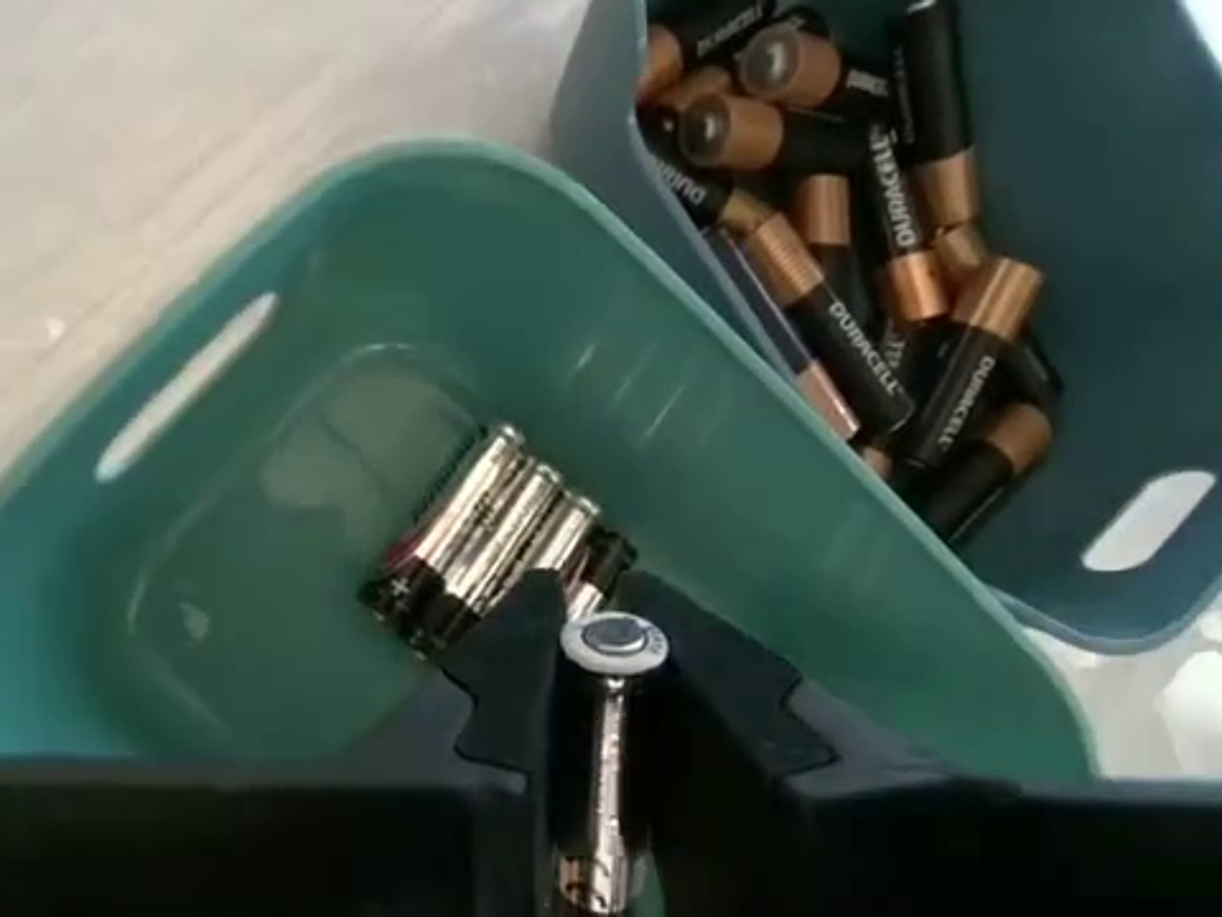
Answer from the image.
1. Do you know how wide the small cylinder @ <742, 131> is? In mm, please. A rough figure will do. Leave out the unit.
12
2. the depth at the copper-tipped battery @ <1001, 294>? In mm, please. A rough figure will do. Leave out the unit.
178
